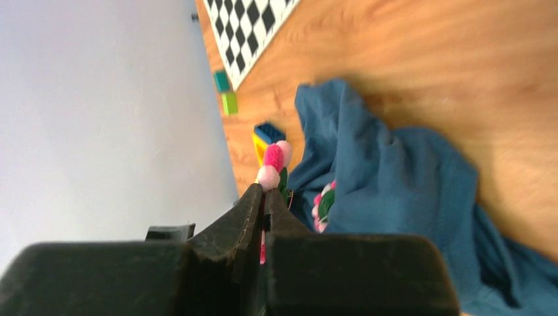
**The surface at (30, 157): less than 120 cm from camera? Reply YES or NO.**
YES

